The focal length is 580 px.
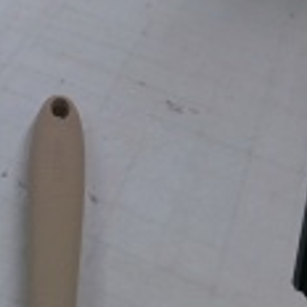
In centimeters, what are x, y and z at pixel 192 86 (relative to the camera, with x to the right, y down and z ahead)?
(1.8, -3.5, 31.1)

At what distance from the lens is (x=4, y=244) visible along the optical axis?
0.22m

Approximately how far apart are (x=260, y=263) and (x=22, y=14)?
18.1 cm

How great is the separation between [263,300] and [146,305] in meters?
0.05

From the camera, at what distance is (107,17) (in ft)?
1.09

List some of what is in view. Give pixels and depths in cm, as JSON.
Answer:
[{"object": "handle", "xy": [56, 199], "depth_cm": 21.9}]

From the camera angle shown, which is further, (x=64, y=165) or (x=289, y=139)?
(x=289, y=139)

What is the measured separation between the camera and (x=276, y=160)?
29.0cm

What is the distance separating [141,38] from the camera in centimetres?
32.7

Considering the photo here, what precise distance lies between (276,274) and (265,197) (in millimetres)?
39

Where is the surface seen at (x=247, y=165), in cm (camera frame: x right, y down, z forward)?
(4.1, 0.5, 28.3)

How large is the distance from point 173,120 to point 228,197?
0.158 feet

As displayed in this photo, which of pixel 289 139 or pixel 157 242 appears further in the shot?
pixel 289 139

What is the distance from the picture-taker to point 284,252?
0.835ft

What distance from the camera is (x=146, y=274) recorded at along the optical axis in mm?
228

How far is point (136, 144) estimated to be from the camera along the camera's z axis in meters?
0.27

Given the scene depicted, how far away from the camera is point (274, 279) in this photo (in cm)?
24.4

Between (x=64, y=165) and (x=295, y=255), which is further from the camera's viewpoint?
(x=295, y=255)
